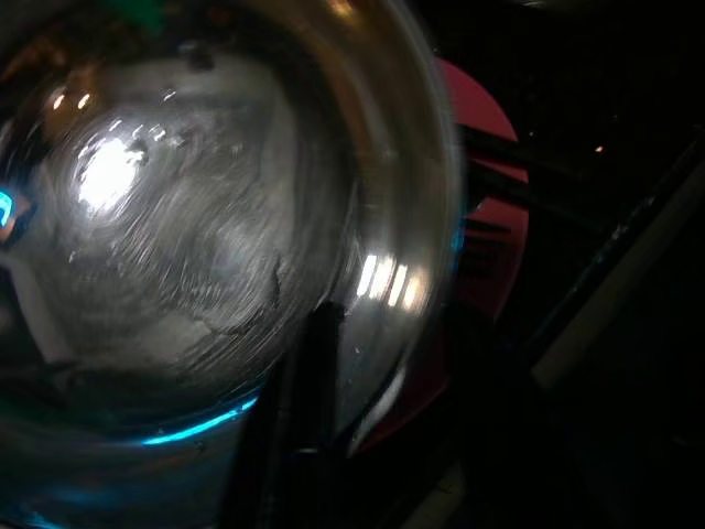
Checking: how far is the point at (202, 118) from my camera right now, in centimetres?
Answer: 14.5
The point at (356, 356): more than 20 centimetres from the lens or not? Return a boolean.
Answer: false
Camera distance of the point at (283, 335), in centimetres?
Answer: 13.5
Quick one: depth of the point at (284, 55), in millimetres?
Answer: 135
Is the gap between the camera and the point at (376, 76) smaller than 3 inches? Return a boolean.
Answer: false
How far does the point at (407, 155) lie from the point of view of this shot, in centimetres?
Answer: 12.0
